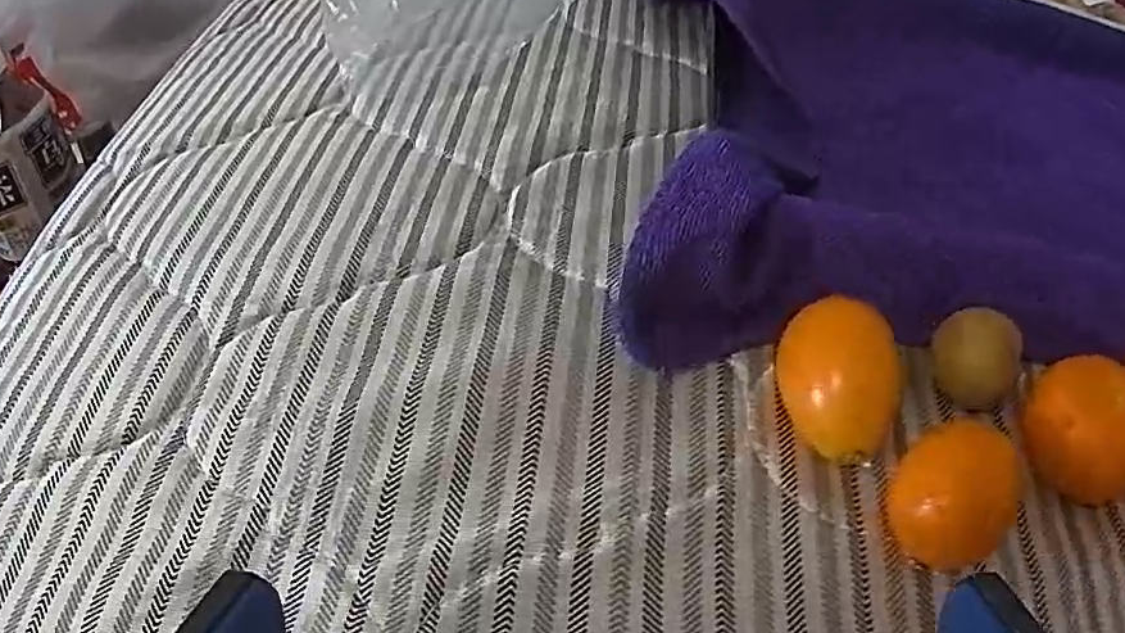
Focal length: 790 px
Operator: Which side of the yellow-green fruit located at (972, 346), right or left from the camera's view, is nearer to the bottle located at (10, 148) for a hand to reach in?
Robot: left
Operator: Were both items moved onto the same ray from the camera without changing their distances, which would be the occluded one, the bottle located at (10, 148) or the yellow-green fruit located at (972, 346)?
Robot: the bottle
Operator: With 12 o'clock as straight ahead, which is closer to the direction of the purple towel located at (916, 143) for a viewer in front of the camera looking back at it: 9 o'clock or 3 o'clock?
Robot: 9 o'clock
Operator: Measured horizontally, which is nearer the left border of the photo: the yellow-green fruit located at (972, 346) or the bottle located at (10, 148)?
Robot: the bottle
